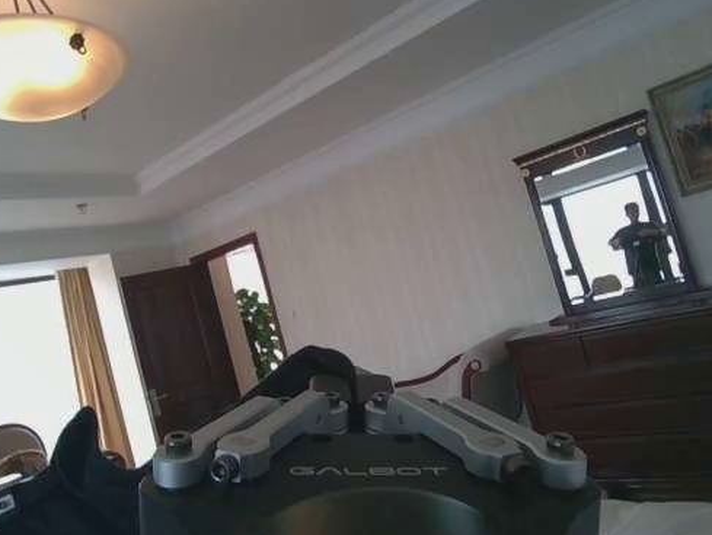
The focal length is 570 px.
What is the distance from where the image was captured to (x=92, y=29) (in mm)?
1445

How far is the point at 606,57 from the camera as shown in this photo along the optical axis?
3193 millimetres

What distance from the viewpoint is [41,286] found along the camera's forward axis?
16.645ft

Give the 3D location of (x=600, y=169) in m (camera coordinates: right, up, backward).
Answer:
(1.355, 0.545, -3.241)

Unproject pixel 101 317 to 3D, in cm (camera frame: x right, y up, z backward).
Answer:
(-227.7, -44.3, -495.4)

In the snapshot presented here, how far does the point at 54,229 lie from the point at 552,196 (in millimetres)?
3736

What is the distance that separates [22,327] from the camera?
4.883 meters

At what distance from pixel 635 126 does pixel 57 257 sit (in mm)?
4168

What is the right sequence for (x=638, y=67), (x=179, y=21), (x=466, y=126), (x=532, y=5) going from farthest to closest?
(x=466, y=126), (x=638, y=67), (x=532, y=5), (x=179, y=21)

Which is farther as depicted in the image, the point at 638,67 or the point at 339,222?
the point at 339,222

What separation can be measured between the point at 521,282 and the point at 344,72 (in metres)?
1.693

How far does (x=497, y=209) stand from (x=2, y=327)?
4210 mm

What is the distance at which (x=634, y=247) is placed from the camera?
3.216m

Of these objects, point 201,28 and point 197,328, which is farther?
point 197,328

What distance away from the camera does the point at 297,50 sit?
279.9 centimetres

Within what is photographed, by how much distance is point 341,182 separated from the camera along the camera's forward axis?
168.87 inches

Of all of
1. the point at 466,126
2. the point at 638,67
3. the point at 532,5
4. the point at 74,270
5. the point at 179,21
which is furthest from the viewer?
the point at 74,270

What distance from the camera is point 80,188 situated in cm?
373.3

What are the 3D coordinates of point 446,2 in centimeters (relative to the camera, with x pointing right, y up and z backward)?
(40.7, 120.7, -258.5)

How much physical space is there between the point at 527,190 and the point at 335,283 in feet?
5.383

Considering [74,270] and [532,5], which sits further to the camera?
[74,270]

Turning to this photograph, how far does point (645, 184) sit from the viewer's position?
3135mm

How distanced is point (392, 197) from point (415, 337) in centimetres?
100.6
